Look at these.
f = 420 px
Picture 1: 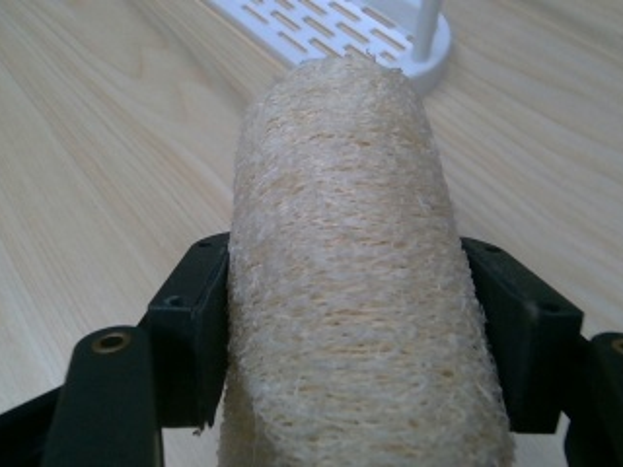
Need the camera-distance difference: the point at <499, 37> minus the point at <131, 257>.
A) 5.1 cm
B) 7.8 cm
A)

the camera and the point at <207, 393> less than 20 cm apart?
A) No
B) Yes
B)

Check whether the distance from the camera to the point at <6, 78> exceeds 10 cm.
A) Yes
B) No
A)

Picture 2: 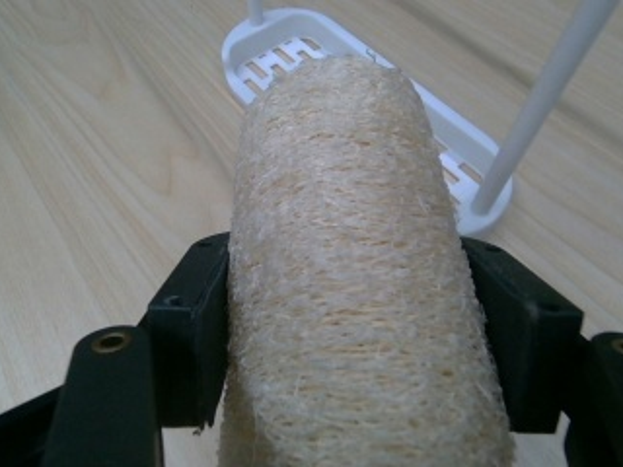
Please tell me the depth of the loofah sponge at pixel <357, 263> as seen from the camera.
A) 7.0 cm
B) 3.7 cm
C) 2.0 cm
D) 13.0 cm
A)

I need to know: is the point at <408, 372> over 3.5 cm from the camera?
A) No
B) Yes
B)

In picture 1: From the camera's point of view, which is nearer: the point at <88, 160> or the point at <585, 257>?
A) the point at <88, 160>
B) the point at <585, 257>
B)

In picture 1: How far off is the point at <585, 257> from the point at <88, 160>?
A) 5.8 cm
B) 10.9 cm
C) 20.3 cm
C)

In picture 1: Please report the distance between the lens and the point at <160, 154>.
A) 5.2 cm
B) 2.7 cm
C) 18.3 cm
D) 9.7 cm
C)

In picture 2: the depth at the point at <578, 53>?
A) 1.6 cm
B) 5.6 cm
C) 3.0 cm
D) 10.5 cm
D)

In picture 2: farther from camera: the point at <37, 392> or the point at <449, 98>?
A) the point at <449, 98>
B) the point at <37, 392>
A)

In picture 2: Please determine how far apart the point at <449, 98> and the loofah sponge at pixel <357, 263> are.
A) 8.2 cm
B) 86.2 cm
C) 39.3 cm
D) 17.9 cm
D)

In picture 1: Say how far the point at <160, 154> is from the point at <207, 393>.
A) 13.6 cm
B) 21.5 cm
A)

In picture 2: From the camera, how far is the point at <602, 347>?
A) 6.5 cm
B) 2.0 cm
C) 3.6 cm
A)

